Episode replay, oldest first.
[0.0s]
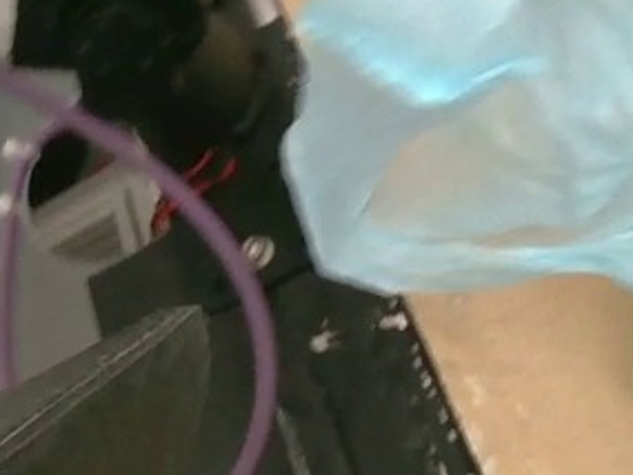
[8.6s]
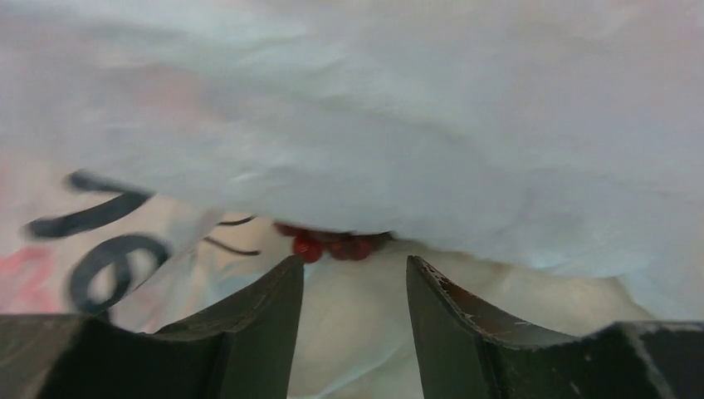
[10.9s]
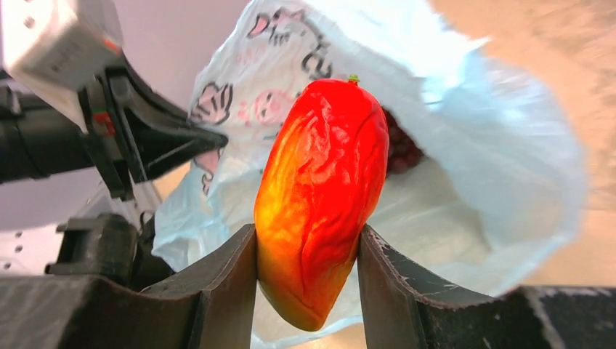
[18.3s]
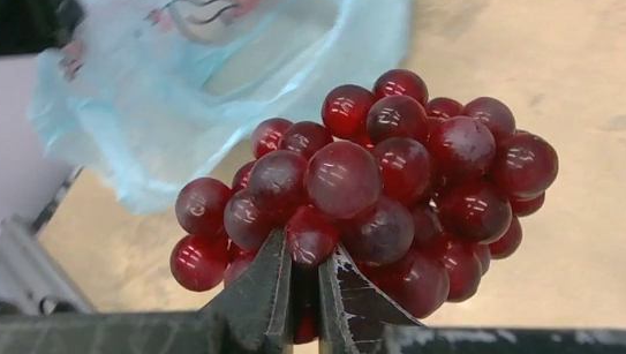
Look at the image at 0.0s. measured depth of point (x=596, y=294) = 14 inches.
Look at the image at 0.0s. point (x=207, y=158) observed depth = 17 inches.
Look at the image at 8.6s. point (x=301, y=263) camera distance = 5 inches.
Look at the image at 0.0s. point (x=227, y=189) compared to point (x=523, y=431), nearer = Point (x=523, y=431).
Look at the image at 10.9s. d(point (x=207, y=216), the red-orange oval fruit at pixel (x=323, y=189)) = 7 inches.
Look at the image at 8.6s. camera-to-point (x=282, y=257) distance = 10 inches.
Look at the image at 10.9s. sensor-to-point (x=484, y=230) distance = 13 inches.
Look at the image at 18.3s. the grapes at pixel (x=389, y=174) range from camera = 5 inches.
